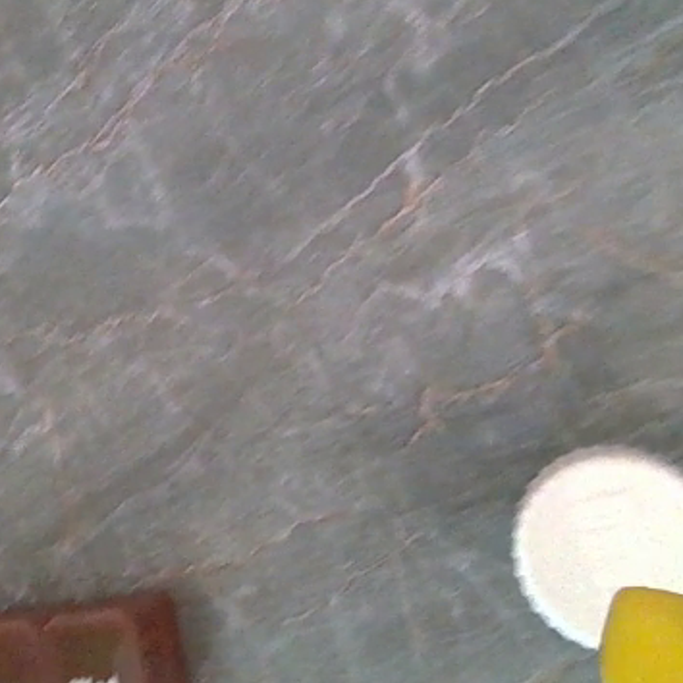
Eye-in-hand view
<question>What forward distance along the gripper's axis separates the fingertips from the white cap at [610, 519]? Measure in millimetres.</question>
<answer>54 millimetres</answer>
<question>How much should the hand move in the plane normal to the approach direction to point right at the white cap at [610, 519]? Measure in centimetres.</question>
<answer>right by 6.9 centimetres, down by 2.8 centimetres</answer>
